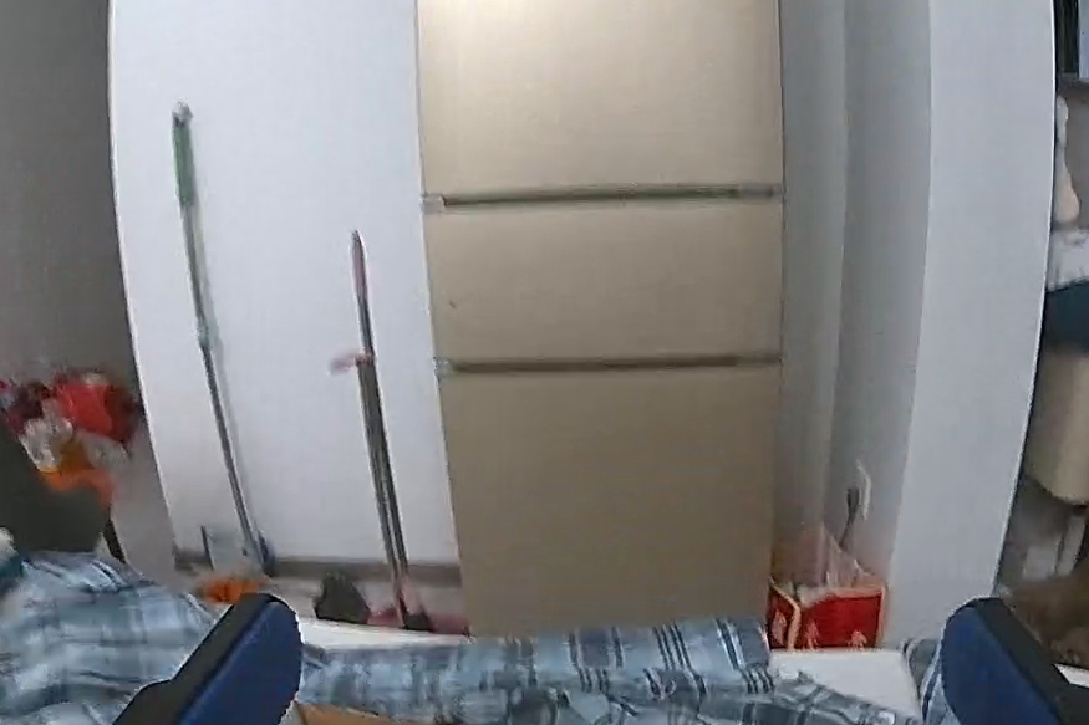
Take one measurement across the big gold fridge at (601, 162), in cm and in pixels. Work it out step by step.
True size ≈ 51.3 cm
Endpoints: (423, 168), (782, 157)
Apparent size = √((782 − 423)² + (168 − 157)²) = 359 px
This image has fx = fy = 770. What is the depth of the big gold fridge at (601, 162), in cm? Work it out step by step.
Distance from the camera = focal length × true size ÷ apparent size = 770 × 51.3 ÷ 359 = 110.0 cm
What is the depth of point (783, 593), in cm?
134.0
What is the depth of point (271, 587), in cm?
175.7
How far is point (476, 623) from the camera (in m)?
1.28
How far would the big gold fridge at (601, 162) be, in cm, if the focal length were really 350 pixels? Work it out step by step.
Distance from the camera = focal length × true size ÷ apparent size = 350 × 51.3 ÷ 359 = 50.0 cm
